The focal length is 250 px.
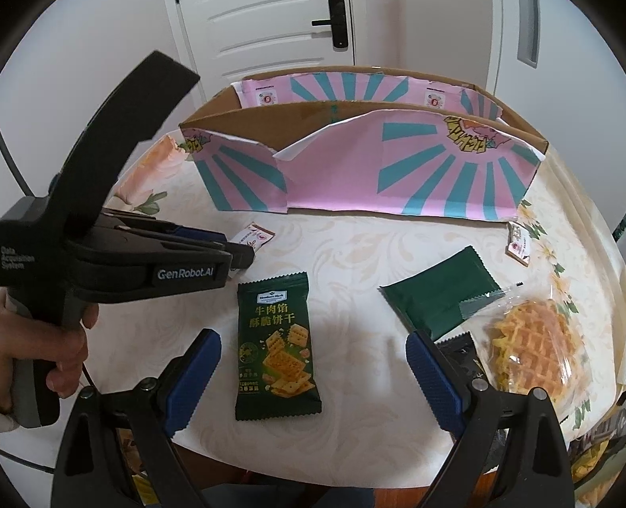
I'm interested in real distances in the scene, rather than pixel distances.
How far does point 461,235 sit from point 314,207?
13.5cm

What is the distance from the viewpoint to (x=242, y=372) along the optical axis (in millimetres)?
132

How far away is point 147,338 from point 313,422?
0.144 metres

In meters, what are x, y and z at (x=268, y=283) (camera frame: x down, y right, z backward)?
(0.022, -0.033, -0.176)

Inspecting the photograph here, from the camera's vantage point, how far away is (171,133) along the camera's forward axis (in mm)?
349

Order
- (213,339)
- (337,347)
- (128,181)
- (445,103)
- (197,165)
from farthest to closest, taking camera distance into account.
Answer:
1. (128,181)
2. (445,103)
3. (197,165)
4. (337,347)
5. (213,339)

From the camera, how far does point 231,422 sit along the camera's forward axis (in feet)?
0.385

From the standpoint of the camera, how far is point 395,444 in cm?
10.2

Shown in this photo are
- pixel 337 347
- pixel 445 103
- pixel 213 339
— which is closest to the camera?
pixel 213 339

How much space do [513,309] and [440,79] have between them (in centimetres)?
28.1

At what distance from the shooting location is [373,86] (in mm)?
253

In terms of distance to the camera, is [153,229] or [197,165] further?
[197,165]

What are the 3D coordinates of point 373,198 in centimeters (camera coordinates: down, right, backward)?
(-4.7, 5.1, -20.1)

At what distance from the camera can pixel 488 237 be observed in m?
0.186

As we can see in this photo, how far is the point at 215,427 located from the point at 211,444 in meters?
0.013

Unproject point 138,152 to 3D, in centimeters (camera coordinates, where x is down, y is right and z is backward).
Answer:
(-41.4, -68.6, -72.6)

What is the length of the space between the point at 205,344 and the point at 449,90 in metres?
0.364

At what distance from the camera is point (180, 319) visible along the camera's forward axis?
0.166 m

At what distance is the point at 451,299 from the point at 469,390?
98 mm

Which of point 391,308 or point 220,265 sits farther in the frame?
point 391,308

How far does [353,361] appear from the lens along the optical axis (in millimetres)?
137

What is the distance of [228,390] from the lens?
0.429 feet

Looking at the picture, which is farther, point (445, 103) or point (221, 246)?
point (445, 103)
